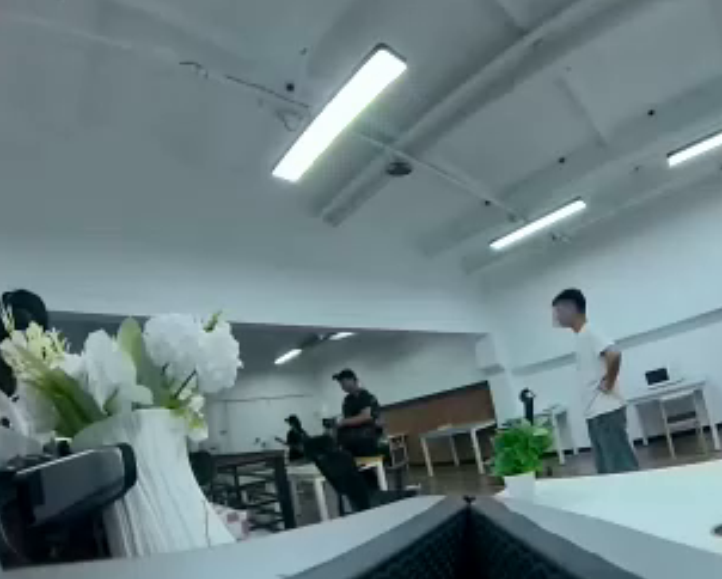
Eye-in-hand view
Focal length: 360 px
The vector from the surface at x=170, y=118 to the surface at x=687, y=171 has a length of seventeen feet.
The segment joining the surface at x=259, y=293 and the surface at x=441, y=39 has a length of nine feet.
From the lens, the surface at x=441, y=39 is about eight feet away.
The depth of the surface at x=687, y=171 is ten feet.
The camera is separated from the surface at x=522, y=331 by sixteen feet.
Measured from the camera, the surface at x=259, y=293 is twelve feet away.
